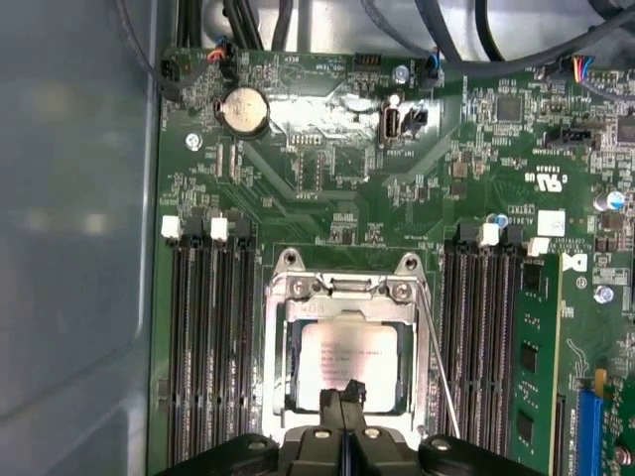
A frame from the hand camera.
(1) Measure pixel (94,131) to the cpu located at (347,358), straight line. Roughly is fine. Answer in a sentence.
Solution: In the real scene, pixel (94,131) and the cpu located at (347,358) are separated by 13 centimetres, point to point.
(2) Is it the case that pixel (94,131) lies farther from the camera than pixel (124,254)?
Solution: no
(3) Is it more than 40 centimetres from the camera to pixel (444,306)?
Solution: no
